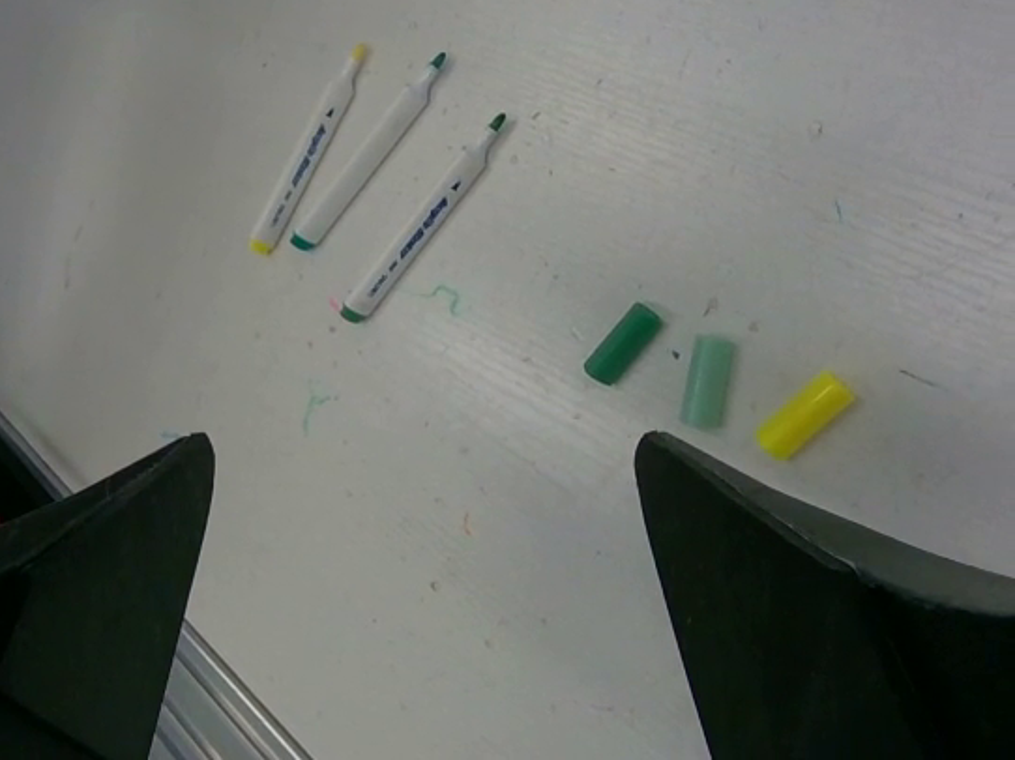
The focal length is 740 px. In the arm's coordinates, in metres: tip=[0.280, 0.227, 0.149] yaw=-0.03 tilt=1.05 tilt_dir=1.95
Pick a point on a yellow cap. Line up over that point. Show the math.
Yellow cap: at (824, 395)
Spot straight below the gripper: (645, 388)
Gap right in the picture ≈ 0.058 m
Gap up in the picture ≈ -0.001 m
Picture right, in the arm's axes = (cos(yaw), sin(yaw)) = (cos(-0.03), sin(-0.03)) = (1.000, -0.030)
Picture up, in the arm's axes = (-sin(yaw), cos(yaw)) = (0.030, 1.000)
Move = gap right × picture right + gap up × picture up = 0.058 × (1.000, -0.030) + (-0.001) × (0.030, 1.000) = (0.058, -0.003) m
Goal = tip + move = (0.280, 0.227) + (0.058, -0.003) = (0.338, 0.224) m
Length of the move = √(0.058² + (-0.003)²) = 0.058 m
Lined up to begin with (within 0.02 m)? 0.058 ≥ 0.02, so no
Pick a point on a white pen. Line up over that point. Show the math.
White pen: at (401, 115)
Spot straight below the gripper: (645, 388)
Gap right in the picture ≈ -0.101 m
Gap up in the picture ≈ 0.114 m
Picture right, in the arm's axes = (cos(yaw), sin(yaw)) = (cos(-0.03), sin(-0.03)) = (1.000, -0.030)
Picture up, in the arm's axes = (-sin(yaw), cos(yaw)) = (0.030, 1.000)
Move = gap right × picture right + gap up × picture up = -0.101 × (1.000, -0.030) + 0.114 × (0.030, 1.000) = (-0.098, 0.117) m
Goal = tip + move = (0.280, 0.227) + (-0.098, 0.117) = (0.182, 0.344) m
Length of the move = √((-0.098)² + 0.117²) = 0.153 m
Lined up to begin with (within 0.02 m)? 0.153 ≥ 0.02, so no
